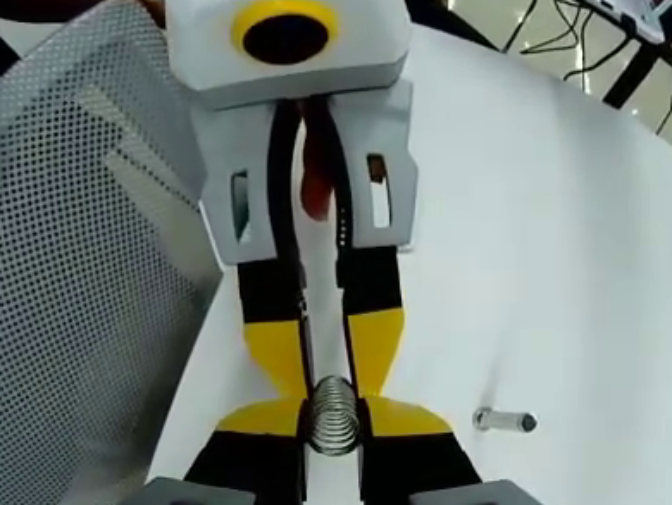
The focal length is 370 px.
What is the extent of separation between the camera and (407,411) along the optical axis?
0.098 metres

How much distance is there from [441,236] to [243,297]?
0.579ft

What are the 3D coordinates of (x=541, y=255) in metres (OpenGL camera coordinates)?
(0.169, -0.004, -0.266)

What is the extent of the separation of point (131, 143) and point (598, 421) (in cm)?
38.5

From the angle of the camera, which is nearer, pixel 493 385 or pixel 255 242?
pixel 255 242

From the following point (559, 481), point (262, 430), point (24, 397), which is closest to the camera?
point (262, 430)

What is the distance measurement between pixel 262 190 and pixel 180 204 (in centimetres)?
12.9

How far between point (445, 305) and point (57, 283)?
24.2cm

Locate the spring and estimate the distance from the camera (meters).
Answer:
(336, 417), 0.107 meters

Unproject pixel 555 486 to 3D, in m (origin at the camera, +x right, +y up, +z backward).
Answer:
(0.164, -0.174, -0.193)

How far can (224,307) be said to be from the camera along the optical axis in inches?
9.28

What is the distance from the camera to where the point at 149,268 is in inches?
8.61

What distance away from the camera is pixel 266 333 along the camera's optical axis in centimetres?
13.2

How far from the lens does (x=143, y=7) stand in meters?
0.143

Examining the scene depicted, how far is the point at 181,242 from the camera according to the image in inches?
9.56

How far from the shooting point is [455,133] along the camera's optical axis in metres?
0.309

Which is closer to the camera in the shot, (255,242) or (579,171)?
(255,242)

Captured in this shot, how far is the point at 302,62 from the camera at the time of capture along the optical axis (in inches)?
3.75
